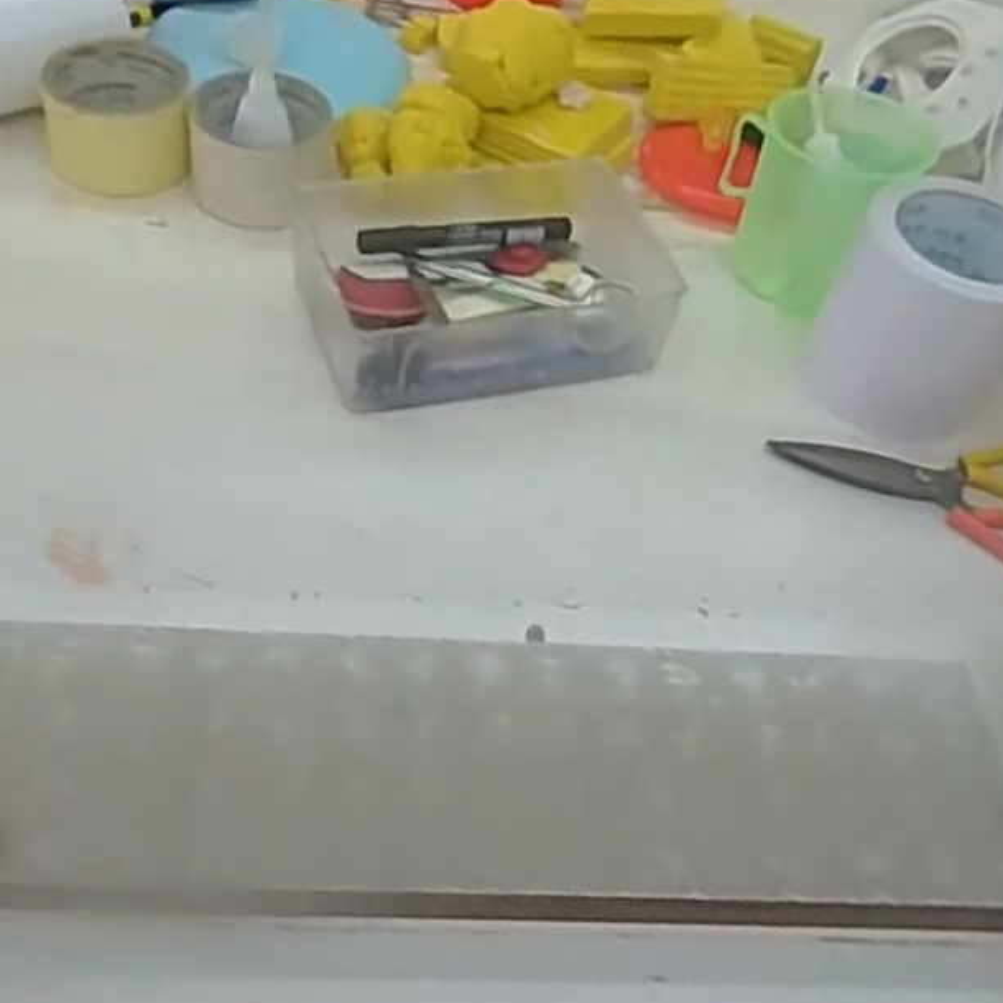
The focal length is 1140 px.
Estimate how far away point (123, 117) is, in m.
0.686
